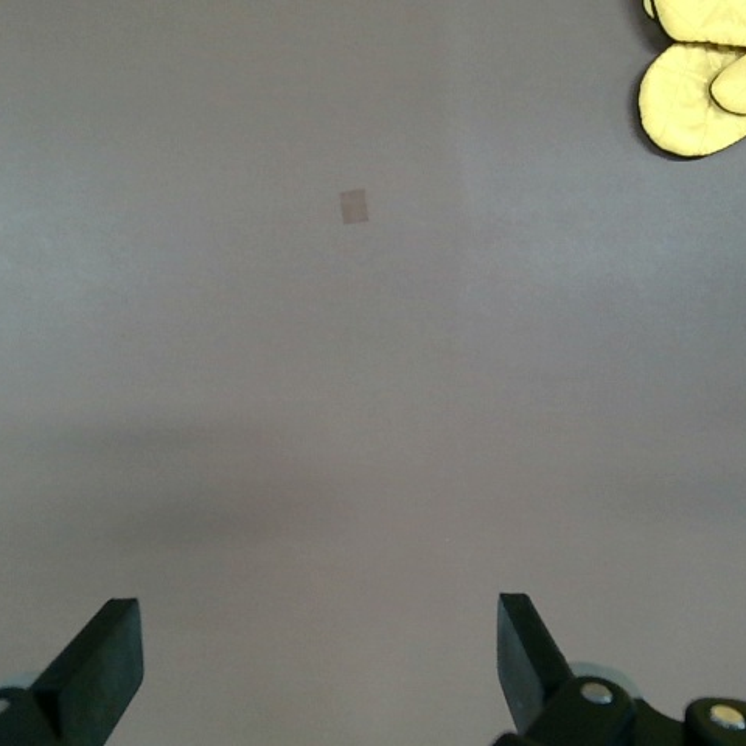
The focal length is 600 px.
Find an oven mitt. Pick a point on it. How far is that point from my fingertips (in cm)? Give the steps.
Where the fingertips would meet: at (322, 607), depth ≈ 16.4 cm
Oven mitt: at (686, 123), depth ≈ 52.3 cm
Ahead = object depth - fingertip depth = 52.3 - 16.4 = 35.9 cm
Right of the fingertips ≈ 29.6 cm
Down from the fingertips ≈ -28.7 cm
Total distance = √(ahead² + right² + down²) = √(35.9² + 29.6² + (-28.7)²) = 54.7 cm
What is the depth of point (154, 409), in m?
0.582
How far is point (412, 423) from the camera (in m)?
0.575
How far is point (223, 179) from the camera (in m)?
0.555
